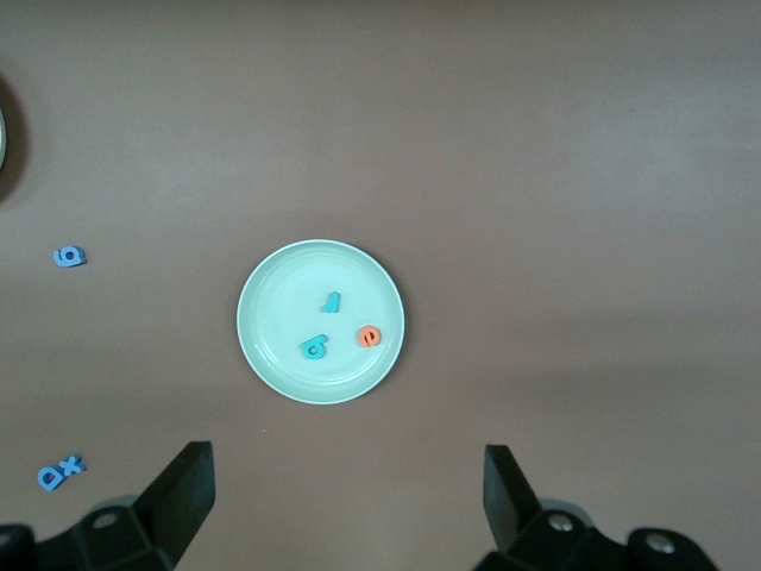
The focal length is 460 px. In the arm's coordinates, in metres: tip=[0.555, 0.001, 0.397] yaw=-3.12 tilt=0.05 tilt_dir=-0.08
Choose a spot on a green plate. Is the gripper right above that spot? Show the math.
Green plate: pixel (264, 344)
Going straight down, the gripper lands at: (388, 301)
Offset right in the image ≈ -0.153 m
Offset up in the image ≈ -0.053 m
Image right, in the arm's axes = (cos(yaw), sin(yaw)) = (cos(-3.12), sin(-3.12)) = (-1.000, -0.022)
Image up, in the arm's axes = (-sin(yaw), cos(yaw)) = (0.022, -1.000)
Move = offset right × image right + offset up × image up = -0.153 × (-1.000, -0.022) + (-0.053) × (0.022, -1.000) = (0.152, 0.056) m
Target = tip + move = (0.555, 0.001) + (0.152, 0.056) = (0.707, 0.057) m
Length of the move = √(0.152² + 0.056²) = 0.162 m
Lined up (within 0.02 m)? 0.162 ≥ 0.02, so no
